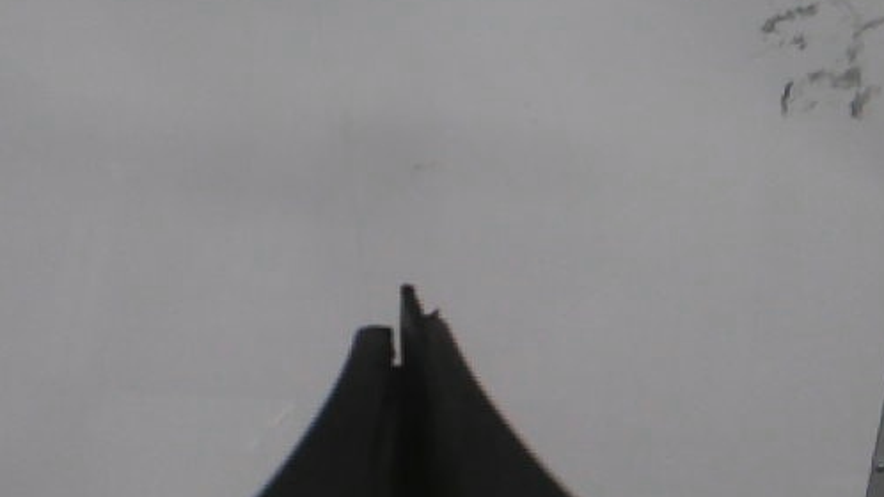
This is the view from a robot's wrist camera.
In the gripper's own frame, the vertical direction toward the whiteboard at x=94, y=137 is down.
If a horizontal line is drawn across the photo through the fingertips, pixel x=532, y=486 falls below it.
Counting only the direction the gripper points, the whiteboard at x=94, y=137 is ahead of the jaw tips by 264 millimeters.
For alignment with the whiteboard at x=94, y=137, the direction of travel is left.
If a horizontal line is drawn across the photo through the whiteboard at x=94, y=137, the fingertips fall below it.
